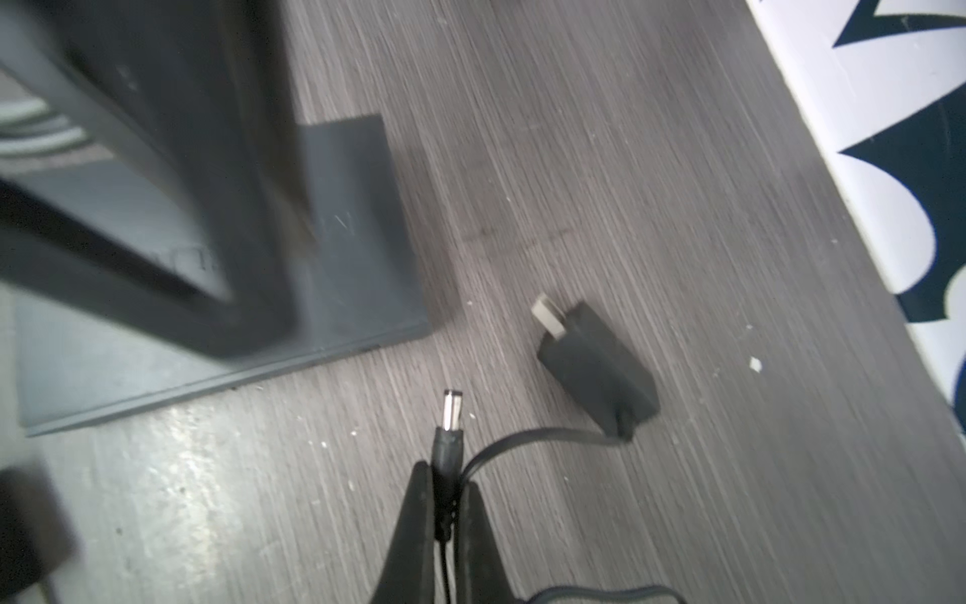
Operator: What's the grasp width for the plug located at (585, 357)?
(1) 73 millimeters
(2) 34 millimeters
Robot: 2
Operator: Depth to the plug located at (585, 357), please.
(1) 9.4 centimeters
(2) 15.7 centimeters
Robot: 2
